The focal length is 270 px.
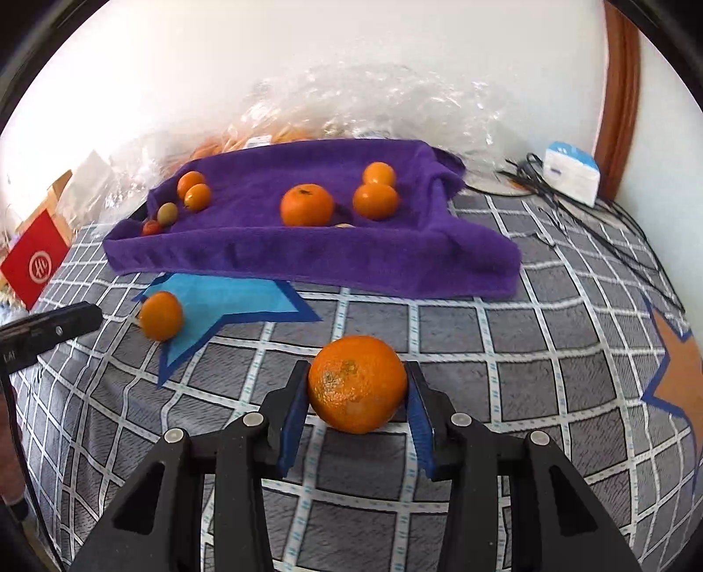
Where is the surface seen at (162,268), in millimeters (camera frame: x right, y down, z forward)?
(-169, -28, 191)

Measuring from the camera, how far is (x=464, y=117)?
301 millimetres

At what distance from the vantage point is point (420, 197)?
0.695 ft

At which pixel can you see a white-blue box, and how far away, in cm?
(570, 172), 24.7 cm

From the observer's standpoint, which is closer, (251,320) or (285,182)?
(251,320)

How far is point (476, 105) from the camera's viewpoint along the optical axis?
0.276 m

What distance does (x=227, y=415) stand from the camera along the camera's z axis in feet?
0.386

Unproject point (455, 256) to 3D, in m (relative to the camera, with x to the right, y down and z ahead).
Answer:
(0.059, -0.026, 0.151)

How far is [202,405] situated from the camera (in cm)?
12.0

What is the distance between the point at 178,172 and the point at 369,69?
327mm

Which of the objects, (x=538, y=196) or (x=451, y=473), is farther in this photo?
(x=538, y=196)

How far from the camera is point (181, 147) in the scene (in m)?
0.333

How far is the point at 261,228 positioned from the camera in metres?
0.161

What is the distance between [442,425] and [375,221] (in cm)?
16.9

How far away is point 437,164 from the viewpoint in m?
0.213

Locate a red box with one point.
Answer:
(37,260)

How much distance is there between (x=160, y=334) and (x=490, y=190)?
337 millimetres

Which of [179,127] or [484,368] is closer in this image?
[484,368]

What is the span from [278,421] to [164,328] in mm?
119
